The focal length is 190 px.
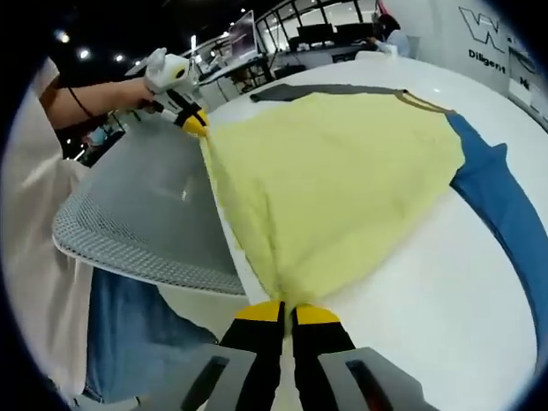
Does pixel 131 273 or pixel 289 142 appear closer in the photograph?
pixel 131 273

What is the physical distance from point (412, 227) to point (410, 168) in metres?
0.08

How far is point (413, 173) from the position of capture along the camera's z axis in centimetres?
15.6

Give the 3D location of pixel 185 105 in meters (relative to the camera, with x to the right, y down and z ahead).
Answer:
(-0.174, -0.198, 0.300)

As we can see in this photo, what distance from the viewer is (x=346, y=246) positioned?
133 millimetres

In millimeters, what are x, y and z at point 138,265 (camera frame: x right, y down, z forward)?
(-95, 40, 101)

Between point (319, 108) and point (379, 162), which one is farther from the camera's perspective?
point (319, 108)

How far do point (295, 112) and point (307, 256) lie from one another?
0.961 feet

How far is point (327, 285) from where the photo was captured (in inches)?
4.67

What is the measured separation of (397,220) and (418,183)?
5.5cm

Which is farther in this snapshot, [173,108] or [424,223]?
[173,108]

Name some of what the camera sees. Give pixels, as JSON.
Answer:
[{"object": "mesh chair", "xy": [141, 225]}]

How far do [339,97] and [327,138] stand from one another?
0.556 ft

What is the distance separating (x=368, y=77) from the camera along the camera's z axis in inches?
16.02

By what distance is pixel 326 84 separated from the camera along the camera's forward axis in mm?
428

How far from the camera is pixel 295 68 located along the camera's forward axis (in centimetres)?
217.5

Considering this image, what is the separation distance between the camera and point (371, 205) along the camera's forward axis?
152 mm

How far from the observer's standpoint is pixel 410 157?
0.558 ft
